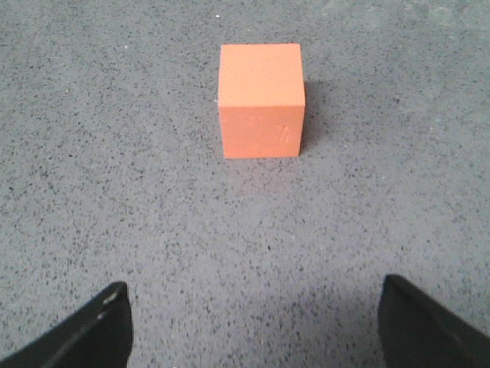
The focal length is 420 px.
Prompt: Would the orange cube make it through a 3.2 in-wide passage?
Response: Yep.

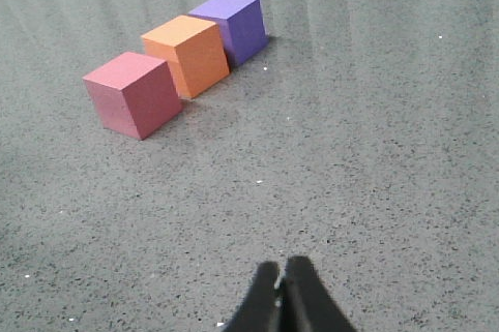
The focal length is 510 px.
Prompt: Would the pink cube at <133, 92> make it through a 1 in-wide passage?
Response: Nope.

